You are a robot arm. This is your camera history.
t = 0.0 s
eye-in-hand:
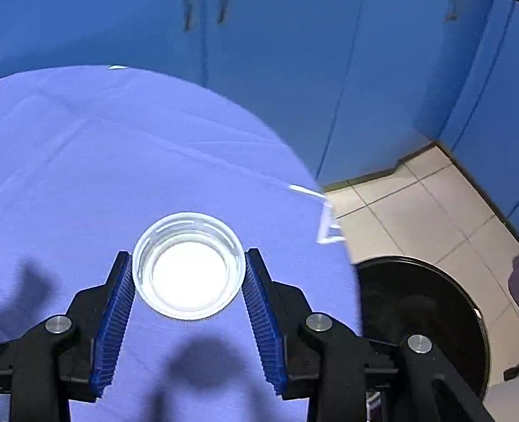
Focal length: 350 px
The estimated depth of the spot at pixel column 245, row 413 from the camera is 182 millimeters.
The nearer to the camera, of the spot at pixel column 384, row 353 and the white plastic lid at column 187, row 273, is the spot at pixel column 384, row 353.
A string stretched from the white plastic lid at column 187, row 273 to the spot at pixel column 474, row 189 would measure 1470 millimeters.
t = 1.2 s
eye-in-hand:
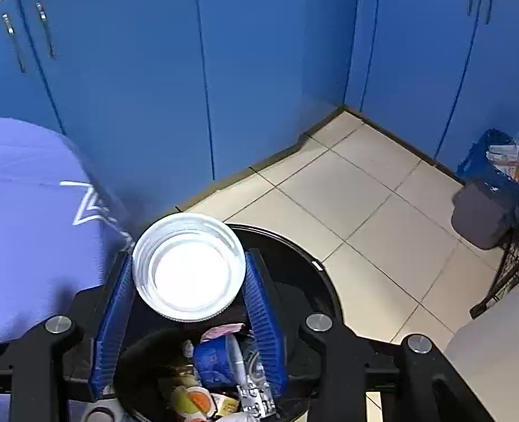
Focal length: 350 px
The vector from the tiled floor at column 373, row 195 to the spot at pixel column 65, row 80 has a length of 978 millimeters.
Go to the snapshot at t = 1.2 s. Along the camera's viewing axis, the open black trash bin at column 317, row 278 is 324 millimeters out.
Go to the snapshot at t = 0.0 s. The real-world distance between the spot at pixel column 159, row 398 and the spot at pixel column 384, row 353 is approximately 152 millimeters.
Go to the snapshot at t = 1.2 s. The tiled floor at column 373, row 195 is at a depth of 1133 millimeters.
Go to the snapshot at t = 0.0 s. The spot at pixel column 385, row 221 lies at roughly 1081 millimeters from the camera.
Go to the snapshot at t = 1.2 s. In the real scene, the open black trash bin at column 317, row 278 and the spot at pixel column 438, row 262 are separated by 816 millimeters, point to point.
